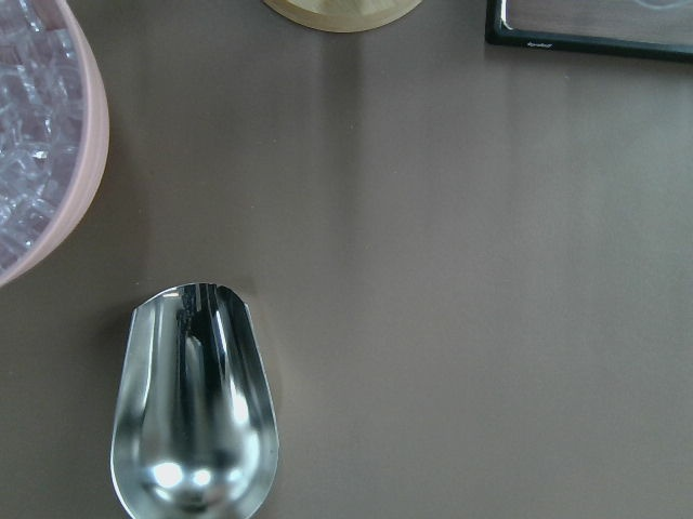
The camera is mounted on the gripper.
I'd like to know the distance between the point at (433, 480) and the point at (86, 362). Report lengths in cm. ~23.9 centimeters
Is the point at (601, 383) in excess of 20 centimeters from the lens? yes
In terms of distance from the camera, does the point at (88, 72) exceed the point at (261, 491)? no
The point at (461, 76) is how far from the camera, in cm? ~32.5 centimeters
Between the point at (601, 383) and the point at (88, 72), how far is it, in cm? ~35.2 centimeters
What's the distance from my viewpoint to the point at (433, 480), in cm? ~33.5 centimeters
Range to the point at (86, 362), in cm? ~31.9 centimeters
